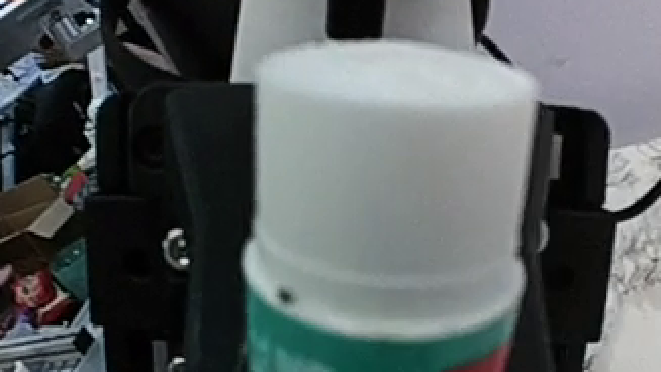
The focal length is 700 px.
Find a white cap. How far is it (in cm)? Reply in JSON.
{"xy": [393, 144], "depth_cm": 4.1}
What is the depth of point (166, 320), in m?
0.136
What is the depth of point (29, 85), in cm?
345.2
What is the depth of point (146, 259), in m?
0.132
